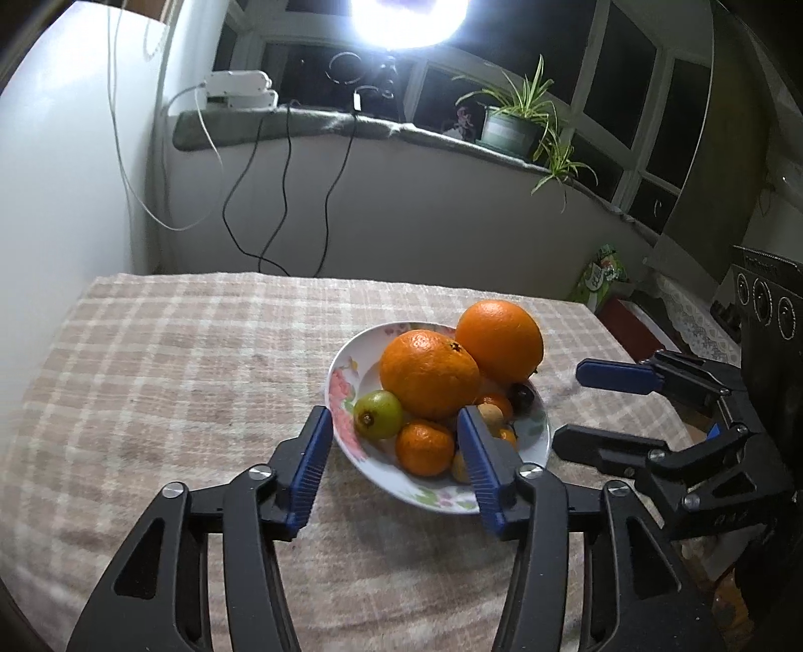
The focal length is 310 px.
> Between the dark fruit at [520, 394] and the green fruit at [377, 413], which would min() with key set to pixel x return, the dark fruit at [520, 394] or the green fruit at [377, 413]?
the green fruit
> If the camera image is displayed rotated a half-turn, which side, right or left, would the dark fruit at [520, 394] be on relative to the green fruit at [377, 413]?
left
